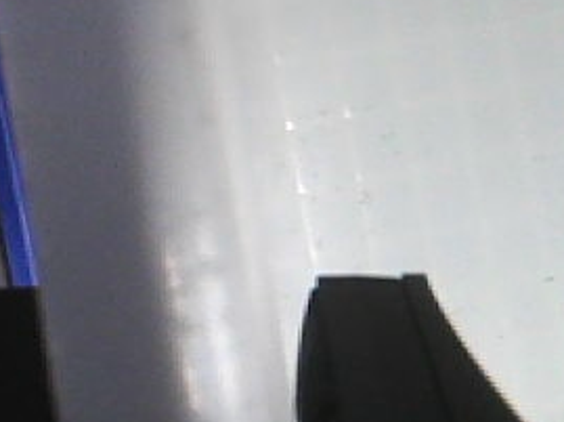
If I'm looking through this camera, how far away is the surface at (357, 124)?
Roughly 30.0 cm from the viewpoint.
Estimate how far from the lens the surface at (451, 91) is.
30.6 cm or so.
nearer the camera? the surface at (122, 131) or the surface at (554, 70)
The surface at (122, 131) sits closer.
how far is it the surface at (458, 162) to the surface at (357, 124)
It's about 3.2 cm.
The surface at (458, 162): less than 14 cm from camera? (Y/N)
N.
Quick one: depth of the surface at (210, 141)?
Depth: 7.1 cm.
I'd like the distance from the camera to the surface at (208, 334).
7.2 cm, roughly.
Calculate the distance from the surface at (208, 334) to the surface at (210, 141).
About 1.3 cm.
